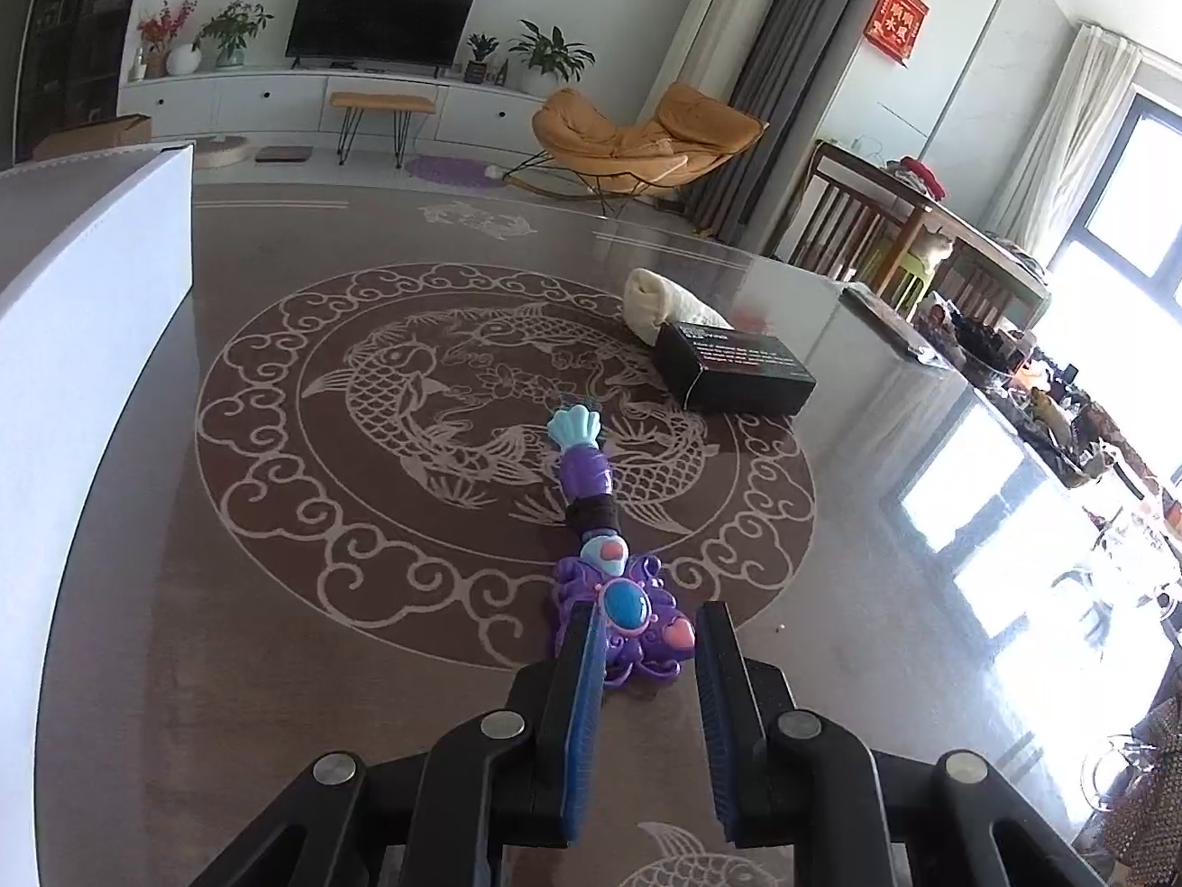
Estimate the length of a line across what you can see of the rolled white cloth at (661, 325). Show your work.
True size ≈ 4.8 cm
Edges: (647, 345), (687, 290)
Size in pixels = √((687 − 647)² + (345 − 290)²) = 68 px
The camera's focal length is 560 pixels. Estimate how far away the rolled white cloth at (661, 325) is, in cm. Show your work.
Distance = focal length × true size ÷ size in pixels = 560 × 4.8 ÷ 68 = 39.5 cm
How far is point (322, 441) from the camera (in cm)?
22.7
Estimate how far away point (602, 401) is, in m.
0.327
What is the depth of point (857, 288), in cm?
77.6
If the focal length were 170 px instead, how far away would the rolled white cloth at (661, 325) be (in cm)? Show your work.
Distance = focal length × true size ÷ size in pixels = 170 × 4.8 ÷ 68 = 12.0 cm
